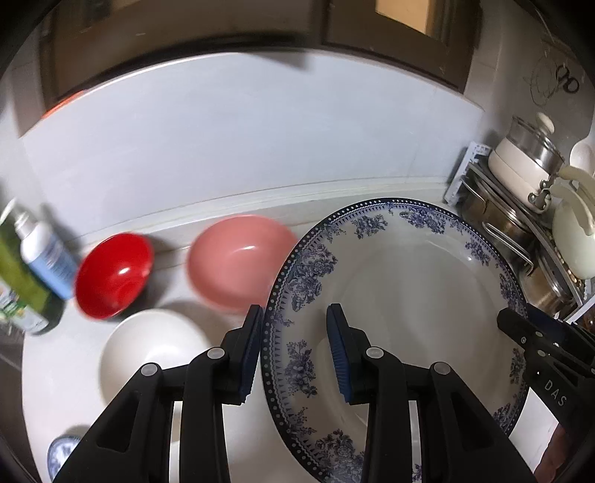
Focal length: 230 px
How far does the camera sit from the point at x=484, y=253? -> ~14.5 cm
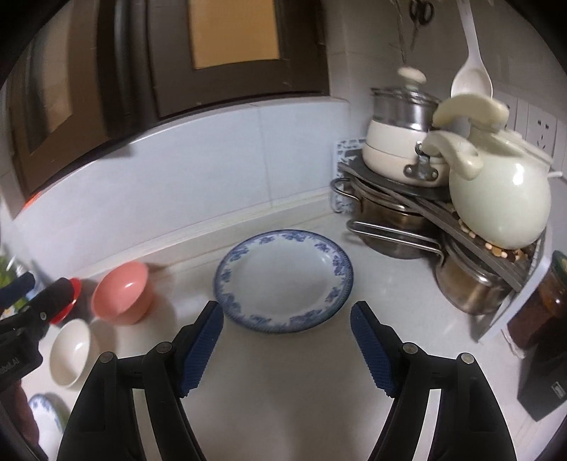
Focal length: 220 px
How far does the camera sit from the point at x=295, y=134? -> ~35.7 cm
